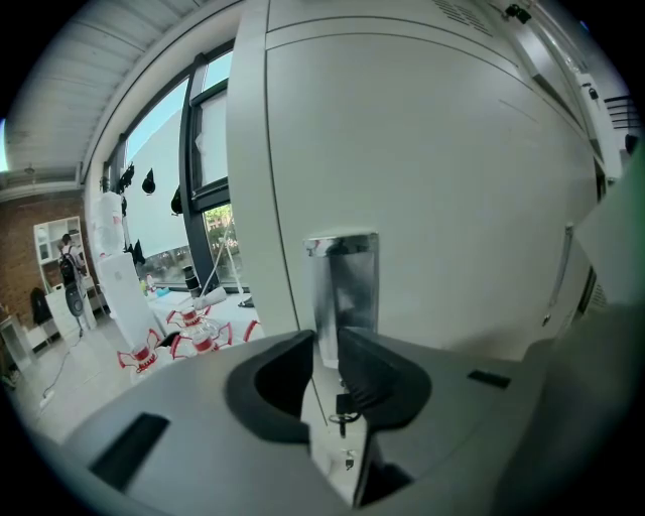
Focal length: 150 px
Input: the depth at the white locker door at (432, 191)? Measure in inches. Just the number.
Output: 3.5
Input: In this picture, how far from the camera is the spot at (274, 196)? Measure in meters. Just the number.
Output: 0.098
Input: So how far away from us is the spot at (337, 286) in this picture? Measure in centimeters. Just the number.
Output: 10.2
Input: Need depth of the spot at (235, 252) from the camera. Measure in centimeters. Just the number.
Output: 95.6
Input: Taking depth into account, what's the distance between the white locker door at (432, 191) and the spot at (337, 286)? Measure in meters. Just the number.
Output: 0.095
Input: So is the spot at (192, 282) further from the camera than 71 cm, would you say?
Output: yes
